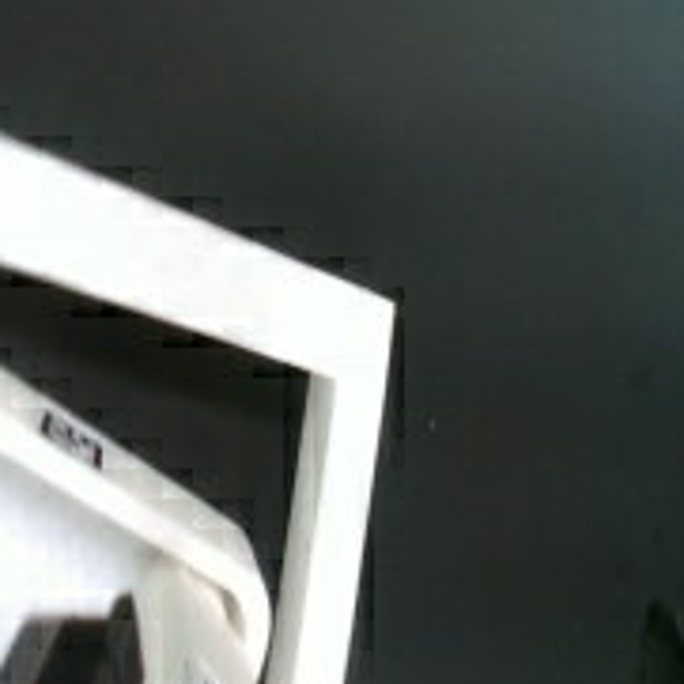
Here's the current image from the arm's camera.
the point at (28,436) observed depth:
190 millimetres
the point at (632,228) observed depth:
295 millimetres
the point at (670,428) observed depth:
314 millimetres
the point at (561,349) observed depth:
287 millimetres
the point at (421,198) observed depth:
256 millimetres
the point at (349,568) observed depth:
227 millimetres
